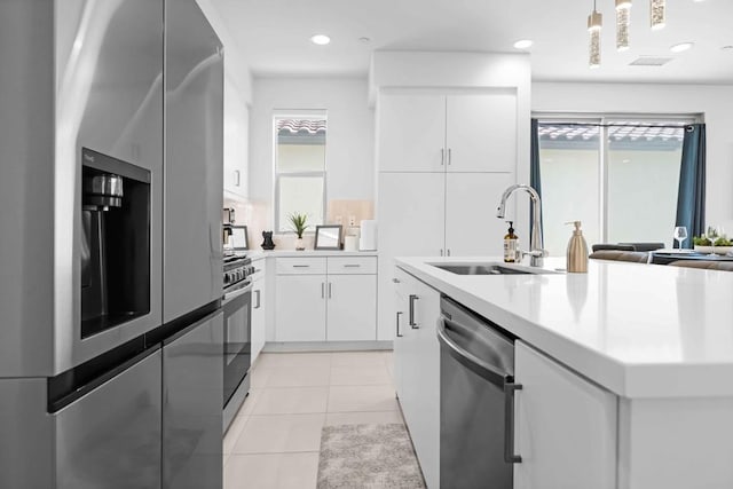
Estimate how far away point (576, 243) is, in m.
1.552
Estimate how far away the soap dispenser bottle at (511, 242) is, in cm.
215.8
